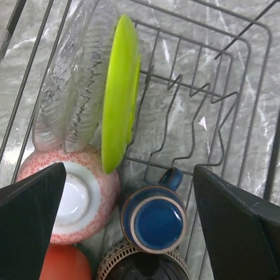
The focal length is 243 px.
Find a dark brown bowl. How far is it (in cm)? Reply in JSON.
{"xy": [139, 273], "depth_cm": 23.8}
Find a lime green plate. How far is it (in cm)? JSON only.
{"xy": [120, 90], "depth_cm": 17.7}
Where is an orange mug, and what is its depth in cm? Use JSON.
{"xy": [64, 269], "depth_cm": 22.0}
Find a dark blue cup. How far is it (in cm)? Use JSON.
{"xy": [154, 219], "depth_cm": 21.1}
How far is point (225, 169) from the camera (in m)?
0.335
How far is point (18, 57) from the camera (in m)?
0.302
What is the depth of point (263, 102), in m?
0.352
